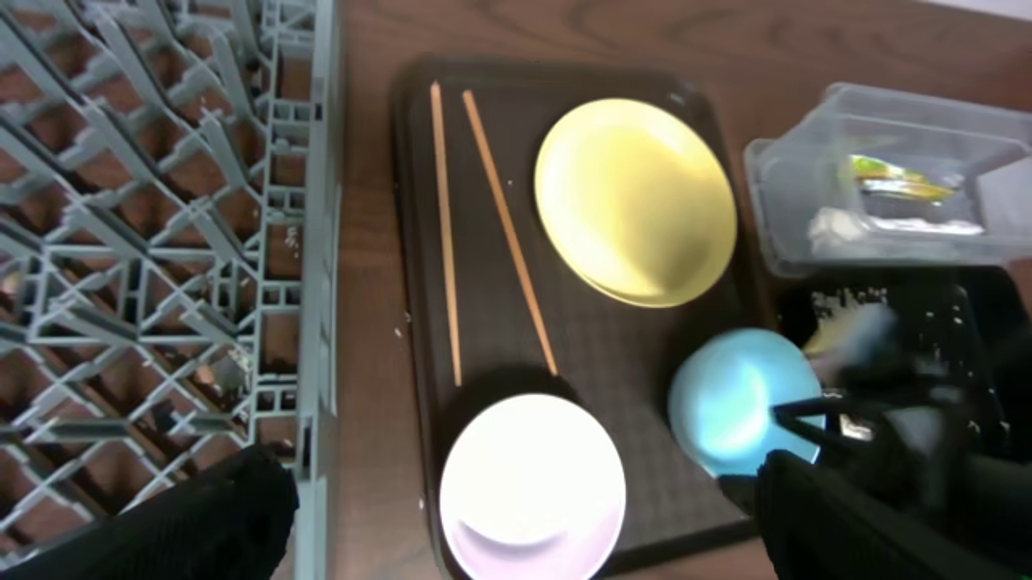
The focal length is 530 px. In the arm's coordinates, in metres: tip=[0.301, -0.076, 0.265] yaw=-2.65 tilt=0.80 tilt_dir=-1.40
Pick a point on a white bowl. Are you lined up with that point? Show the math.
White bowl: pixel (532, 482)
Spot straight below the gripper: (388, 453)
Error right in the picture ≈ 0.099 m
Error up in the picture ≈ -0.019 m
Picture right, in the arm's axes = (cos(yaw), sin(yaw)) = (cos(-2.65), sin(-2.65)) = (-0.882, -0.472)
Picture up, in the arm's axes = (-sin(yaw), cos(yaw)) = (0.472, -0.882)
Move = error right · picture right + error up · picture up = 0.099 · (-0.882, -0.472) + (-0.019) · (0.472, -0.882) = (-0.096, -0.030) m
New position = tip + move = (0.301, -0.076) + (-0.096, -0.030) = (0.205, -0.106) m
Length of the move = √((-0.096)² + (-0.030)²) = 0.101 m
Lined up (within 0.02 m)? 0.101 ≥ 0.02, so no
